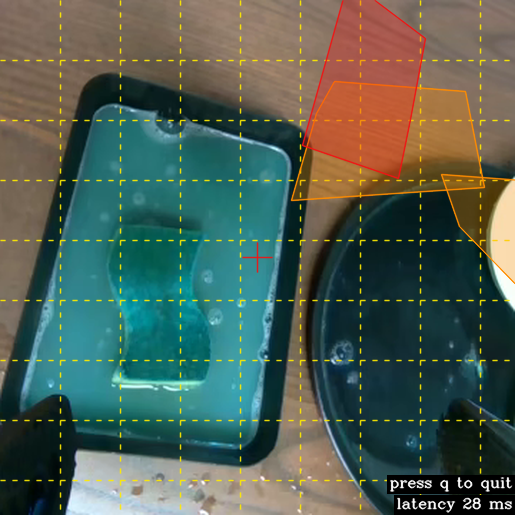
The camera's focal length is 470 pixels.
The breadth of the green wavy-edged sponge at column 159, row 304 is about 5.8cm.
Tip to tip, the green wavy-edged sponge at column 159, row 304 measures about 11.7cm.
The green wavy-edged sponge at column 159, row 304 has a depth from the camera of 34.5cm.
